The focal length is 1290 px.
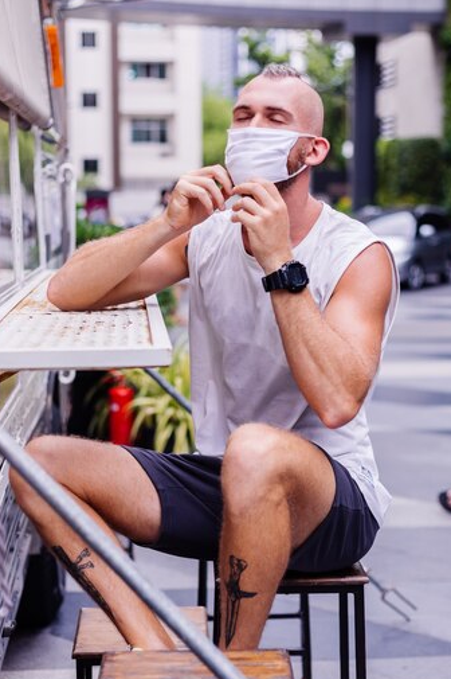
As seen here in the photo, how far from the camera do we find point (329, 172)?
41.9 metres

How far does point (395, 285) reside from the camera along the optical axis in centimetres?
311

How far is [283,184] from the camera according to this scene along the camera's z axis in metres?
3.13

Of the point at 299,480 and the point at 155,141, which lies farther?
the point at 155,141

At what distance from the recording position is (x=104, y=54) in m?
68.9

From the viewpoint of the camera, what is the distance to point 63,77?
6.26 metres

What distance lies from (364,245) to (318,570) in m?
0.77

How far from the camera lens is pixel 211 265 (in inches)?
128

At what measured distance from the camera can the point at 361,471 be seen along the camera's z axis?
120 inches

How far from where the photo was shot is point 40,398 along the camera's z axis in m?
4.58

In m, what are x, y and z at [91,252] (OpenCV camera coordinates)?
(-0.34, -0.22, 3.30)

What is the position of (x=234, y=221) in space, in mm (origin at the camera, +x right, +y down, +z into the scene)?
(19, -261, 2857)

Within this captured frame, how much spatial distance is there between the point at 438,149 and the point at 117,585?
3477 centimetres

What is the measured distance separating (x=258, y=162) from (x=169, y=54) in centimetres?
7217

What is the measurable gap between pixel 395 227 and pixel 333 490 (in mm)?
20228

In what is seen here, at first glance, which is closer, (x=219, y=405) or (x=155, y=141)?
(x=219, y=405)

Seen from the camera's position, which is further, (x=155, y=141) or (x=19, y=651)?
(x=155, y=141)

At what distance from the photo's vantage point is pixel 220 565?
270 cm

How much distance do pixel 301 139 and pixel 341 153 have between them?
54.1 m

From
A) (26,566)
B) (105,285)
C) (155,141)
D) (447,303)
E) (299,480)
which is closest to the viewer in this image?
(299,480)

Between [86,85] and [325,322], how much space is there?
223 ft

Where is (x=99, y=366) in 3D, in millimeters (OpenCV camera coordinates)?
(-237, 51, 2435)

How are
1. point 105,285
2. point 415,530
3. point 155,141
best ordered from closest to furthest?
point 105,285, point 415,530, point 155,141
